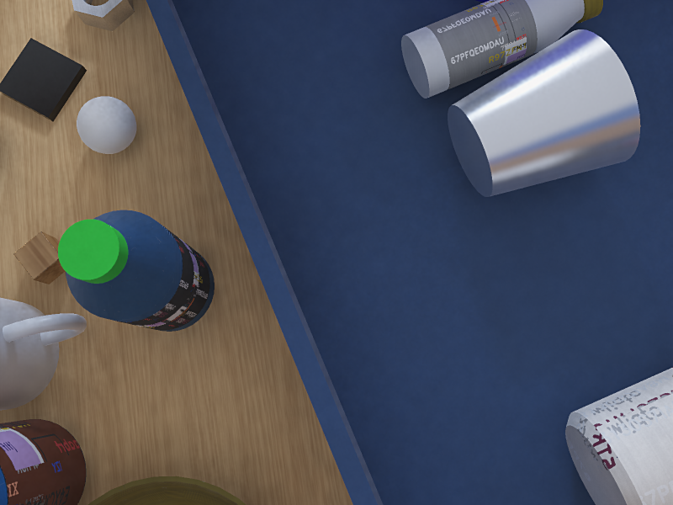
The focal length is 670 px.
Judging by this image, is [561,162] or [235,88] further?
[235,88]

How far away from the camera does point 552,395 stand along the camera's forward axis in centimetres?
44.3

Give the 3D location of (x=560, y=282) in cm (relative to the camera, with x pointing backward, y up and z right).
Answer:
(-45.6, -2.0, 15.2)

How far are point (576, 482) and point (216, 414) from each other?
0.787 feet

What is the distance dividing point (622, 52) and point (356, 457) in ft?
1.123

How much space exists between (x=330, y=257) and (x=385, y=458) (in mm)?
138

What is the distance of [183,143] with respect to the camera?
0.487 metres

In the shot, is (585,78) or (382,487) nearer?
(585,78)

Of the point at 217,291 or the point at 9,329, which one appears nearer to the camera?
the point at 9,329

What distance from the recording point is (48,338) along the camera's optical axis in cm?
44.0

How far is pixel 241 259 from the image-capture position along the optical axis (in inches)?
18.53

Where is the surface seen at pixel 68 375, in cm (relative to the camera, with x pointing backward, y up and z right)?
(-46.0, -8.4, -18.4)

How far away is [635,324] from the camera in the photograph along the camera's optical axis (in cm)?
44.9

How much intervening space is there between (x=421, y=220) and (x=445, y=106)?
0.086 metres

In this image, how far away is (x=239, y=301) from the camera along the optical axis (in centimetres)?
46.5

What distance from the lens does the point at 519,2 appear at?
1.459 feet

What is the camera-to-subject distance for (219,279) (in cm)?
46.9
